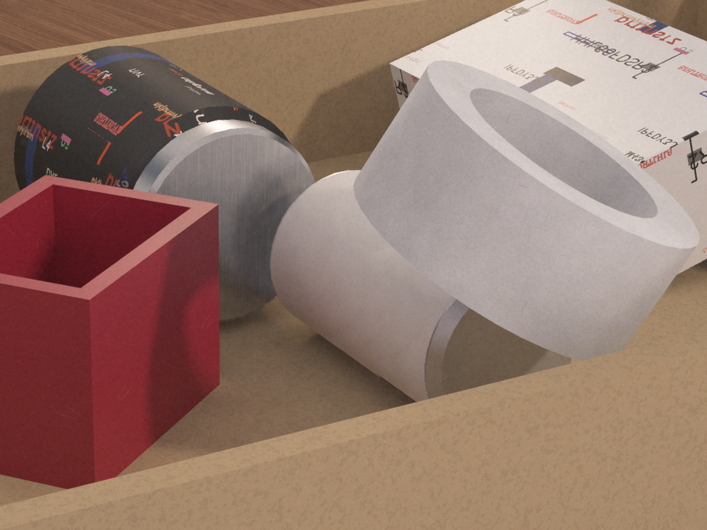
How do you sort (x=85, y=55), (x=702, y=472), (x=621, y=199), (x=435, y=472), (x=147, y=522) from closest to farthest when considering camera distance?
(x=147, y=522)
(x=435, y=472)
(x=702, y=472)
(x=621, y=199)
(x=85, y=55)

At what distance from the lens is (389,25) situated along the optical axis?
1.126 meters

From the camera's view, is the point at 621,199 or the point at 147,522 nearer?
the point at 147,522

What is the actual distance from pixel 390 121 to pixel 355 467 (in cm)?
46.5

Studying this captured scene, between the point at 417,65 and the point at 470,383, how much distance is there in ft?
0.897

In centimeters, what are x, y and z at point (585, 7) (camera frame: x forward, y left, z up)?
(109.4, -10.8, 12.0)

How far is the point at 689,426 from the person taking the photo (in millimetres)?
766

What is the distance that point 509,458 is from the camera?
2.394 ft

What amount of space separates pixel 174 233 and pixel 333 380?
0.100 meters

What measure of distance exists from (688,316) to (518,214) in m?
0.232

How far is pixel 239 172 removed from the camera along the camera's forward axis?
91.9cm

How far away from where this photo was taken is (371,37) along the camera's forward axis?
1123mm

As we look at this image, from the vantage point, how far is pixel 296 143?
1121 mm

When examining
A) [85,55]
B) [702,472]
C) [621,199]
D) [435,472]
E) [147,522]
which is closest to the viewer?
[147,522]

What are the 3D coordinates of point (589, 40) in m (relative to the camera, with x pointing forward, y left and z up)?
(1.063, -0.107, 0.102)

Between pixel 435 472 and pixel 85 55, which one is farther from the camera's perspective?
pixel 85 55

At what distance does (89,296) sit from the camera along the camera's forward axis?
787mm

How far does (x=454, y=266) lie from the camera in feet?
2.495

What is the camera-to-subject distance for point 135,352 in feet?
2.702

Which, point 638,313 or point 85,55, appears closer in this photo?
point 638,313

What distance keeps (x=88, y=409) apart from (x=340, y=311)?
12.0 cm

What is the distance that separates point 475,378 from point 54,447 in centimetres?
15.1

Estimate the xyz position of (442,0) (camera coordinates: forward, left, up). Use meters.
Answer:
(1.137, -0.043, 0.128)
